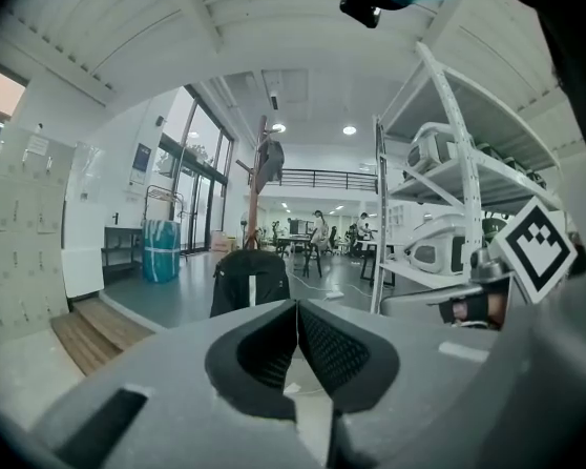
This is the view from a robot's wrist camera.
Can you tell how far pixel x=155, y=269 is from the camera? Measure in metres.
1.90 metres
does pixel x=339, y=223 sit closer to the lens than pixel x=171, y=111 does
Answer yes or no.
No
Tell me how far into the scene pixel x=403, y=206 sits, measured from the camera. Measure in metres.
4.61 metres
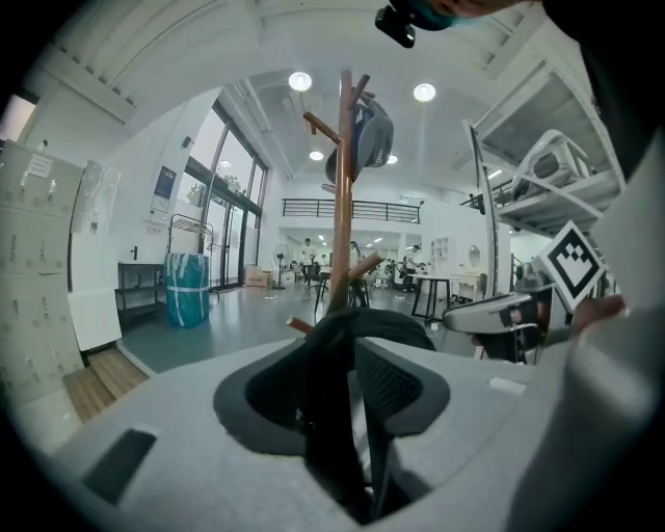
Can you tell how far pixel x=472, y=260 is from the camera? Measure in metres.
3.62 metres
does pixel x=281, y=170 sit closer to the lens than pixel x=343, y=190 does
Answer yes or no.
No
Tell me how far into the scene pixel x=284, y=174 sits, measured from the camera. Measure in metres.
6.25 metres
